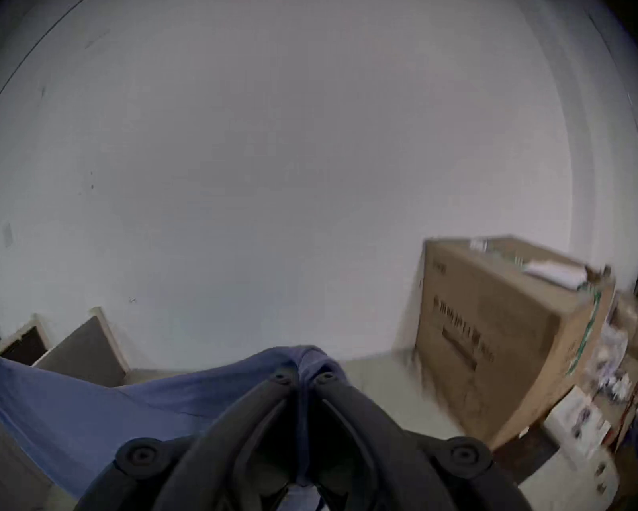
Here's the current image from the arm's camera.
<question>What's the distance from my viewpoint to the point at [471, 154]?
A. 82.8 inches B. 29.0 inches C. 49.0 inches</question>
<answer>B. 29.0 inches</answer>
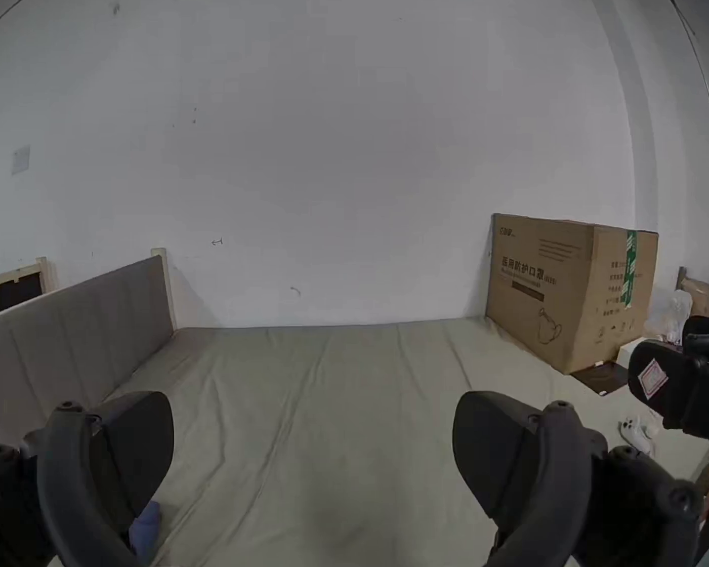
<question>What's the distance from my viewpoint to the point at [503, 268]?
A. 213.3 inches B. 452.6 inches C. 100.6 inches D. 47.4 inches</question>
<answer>D. 47.4 inches</answer>
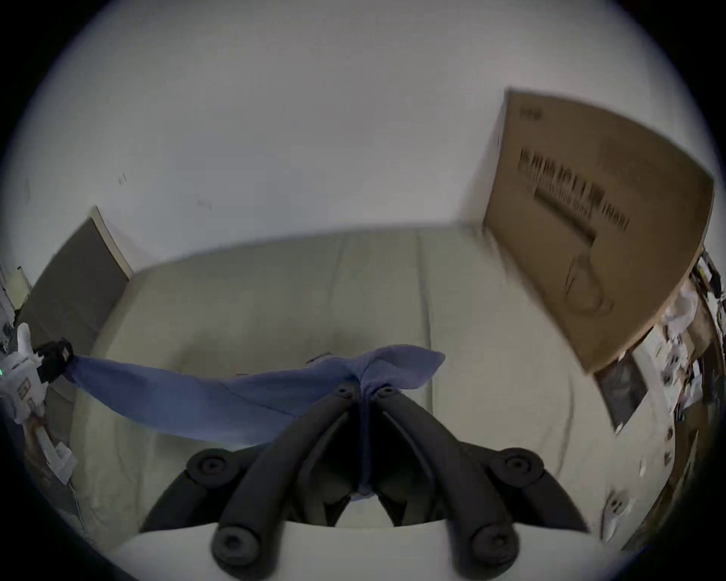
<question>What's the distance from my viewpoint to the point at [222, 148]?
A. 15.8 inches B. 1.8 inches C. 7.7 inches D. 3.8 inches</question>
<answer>A. 15.8 inches</answer>
